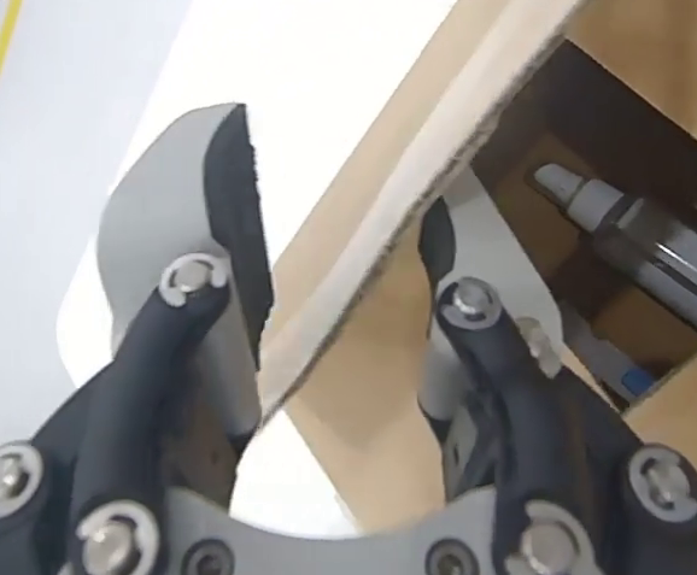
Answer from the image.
From where the picture was taken, point column 651, row 493 is about 7.7 cm away.
Point column 76, row 91 and point column 227, row 321 are 193.3 cm apart.
The distance from the camera to point column 185, row 416 comes out to 8.5 cm.
In this image, the depth of point column 551, row 317 is roughly 9.5 cm.
